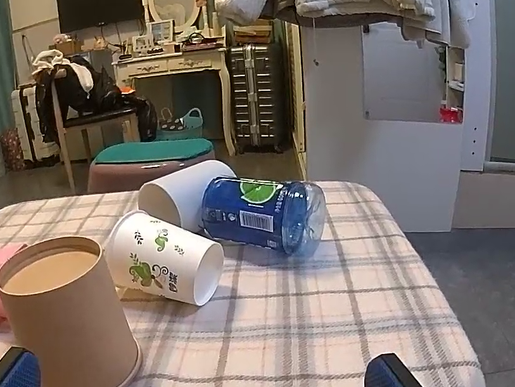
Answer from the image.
Say which is more distant from the camera: the printed white cup at (153,255) or the blue bottle at (259,212).
the blue bottle
I'd like the real length of the blue bottle at (259,212), please.
12.1 centimetres
How wide is the blue bottle at (259,212), for grasping purposes?
6.2 centimetres
How far is it from the blue bottle at (259,212) over to the printed white cup at (153,255)?
11.0 centimetres
For this image, determine the depth of the plain white cup at (171,198).
39.0 centimetres
